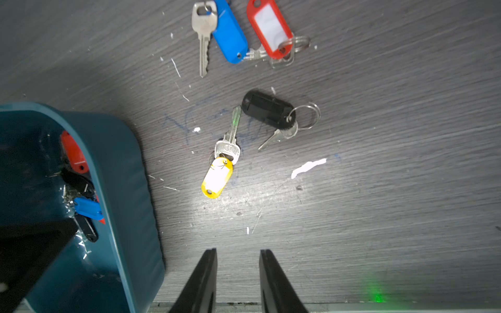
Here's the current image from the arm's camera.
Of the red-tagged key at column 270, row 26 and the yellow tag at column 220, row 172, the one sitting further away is the yellow tag.
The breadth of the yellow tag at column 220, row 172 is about 22 mm.
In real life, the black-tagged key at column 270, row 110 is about 48 mm long.
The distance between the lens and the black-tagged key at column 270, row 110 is 151 mm.
